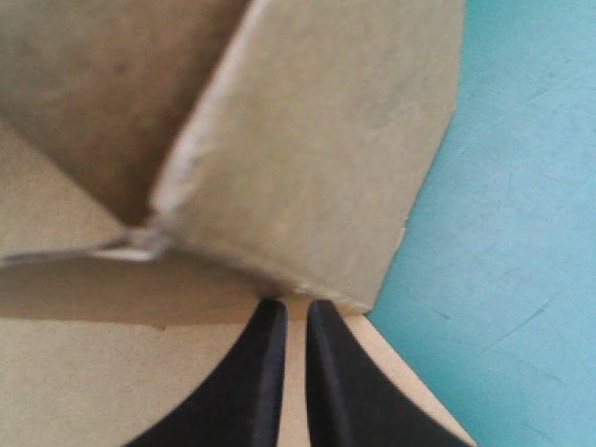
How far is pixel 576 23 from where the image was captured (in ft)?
0.777

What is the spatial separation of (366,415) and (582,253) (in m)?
0.177

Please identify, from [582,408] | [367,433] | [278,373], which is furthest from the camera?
[582,408]

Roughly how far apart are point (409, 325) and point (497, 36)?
143mm

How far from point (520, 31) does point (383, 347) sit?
0.161 meters

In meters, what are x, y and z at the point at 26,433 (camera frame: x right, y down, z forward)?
(-0.128, 0.098, 0.242)

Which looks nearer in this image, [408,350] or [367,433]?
[367,433]

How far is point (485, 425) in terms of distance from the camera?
0.678 ft

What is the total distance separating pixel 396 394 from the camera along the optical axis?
82 millimetres

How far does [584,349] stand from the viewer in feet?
0.678

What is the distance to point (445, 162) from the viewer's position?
0.765 ft

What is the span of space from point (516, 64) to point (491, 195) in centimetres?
6.5

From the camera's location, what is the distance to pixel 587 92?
9.01 inches

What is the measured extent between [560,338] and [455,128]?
9.9cm

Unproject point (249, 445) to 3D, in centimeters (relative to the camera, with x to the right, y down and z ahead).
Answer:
(-0.6, 2.8, 6.6)

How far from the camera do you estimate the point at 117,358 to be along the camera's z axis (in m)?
0.241

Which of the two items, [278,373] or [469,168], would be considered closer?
[278,373]

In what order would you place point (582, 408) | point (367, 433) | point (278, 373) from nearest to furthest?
point (367, 433) → point (278, 373) → point (582, 408)

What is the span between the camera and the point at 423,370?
21.5cm

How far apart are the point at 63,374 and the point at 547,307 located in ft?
0.719

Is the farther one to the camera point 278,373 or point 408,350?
point 408,350

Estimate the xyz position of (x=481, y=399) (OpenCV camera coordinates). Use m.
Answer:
(0.073, 0.070, 0.209)

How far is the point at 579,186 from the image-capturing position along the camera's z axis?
0.724ft
